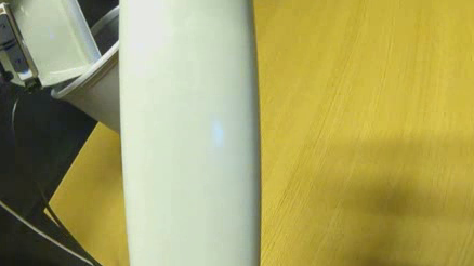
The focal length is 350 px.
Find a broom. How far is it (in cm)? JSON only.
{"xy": [188, 149], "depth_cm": 8.5}
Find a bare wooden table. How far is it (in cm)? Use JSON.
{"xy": [448, 182], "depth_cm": 30.1}
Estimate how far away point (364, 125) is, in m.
0.422
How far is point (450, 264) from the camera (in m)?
0.251
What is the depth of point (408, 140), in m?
0.366
